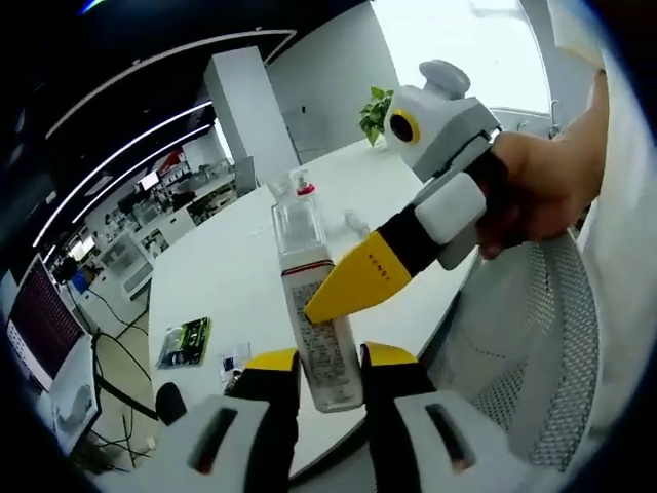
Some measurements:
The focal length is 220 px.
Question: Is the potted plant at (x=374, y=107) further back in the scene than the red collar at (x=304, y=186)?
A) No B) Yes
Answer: B

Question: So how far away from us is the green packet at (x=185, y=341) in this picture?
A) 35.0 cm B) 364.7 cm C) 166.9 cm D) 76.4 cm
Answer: A

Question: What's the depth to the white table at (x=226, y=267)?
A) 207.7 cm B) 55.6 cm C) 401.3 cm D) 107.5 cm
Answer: B

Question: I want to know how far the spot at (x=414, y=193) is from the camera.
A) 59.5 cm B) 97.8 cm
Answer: A

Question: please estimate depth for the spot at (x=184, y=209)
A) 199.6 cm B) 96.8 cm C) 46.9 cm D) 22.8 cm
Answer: A

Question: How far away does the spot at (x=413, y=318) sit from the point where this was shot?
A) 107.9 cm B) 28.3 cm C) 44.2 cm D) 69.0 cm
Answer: B

